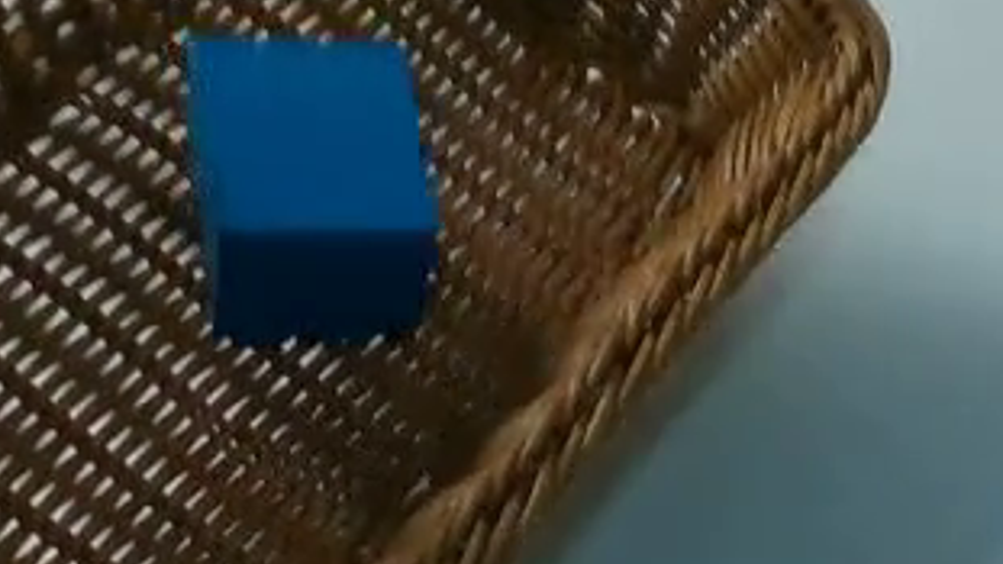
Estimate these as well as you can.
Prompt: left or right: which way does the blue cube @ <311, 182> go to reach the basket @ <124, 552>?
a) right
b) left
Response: b

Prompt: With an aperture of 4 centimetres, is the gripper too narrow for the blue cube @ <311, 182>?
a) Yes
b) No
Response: a

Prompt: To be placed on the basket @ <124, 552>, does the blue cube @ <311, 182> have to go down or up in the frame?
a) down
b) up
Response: a

